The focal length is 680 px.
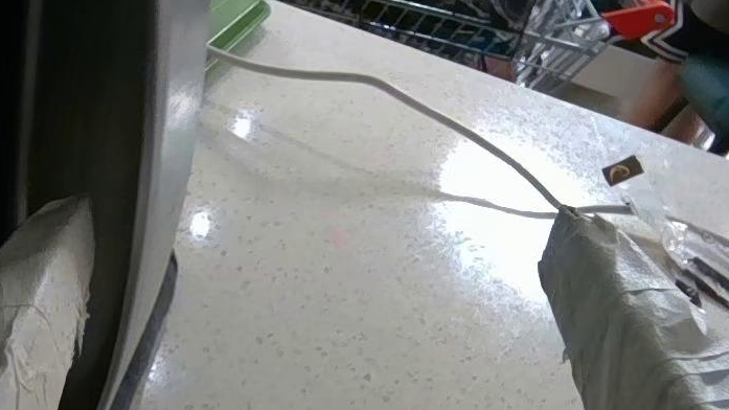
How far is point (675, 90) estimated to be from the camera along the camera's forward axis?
6.966 feet

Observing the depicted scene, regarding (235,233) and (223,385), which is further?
(235,233)

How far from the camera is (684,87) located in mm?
2027

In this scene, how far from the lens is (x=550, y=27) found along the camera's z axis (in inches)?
44.71

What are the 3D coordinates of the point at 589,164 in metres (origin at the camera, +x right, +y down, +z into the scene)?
(0.190, -0.033, 0.629)

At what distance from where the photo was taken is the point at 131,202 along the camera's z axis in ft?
0.369

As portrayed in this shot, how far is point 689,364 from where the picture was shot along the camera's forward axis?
95 millimetres

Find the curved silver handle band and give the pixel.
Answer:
(151, 140)

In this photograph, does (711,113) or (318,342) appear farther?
(711,113)

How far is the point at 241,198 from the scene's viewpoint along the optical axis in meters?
0.416

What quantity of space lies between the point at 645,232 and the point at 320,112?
0.268 m

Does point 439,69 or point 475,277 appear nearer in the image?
point 475,277

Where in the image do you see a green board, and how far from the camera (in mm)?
[233, 15], 574 mm

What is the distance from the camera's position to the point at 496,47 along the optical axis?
3.676ft

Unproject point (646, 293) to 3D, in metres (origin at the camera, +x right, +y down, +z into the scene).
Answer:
(0.042, 0.014, 0.108)

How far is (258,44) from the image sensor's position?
0.595 meters

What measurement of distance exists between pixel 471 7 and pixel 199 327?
0.893 m

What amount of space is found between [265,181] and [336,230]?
0.058m

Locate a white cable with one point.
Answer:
[422,109]

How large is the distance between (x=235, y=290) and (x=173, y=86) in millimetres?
260
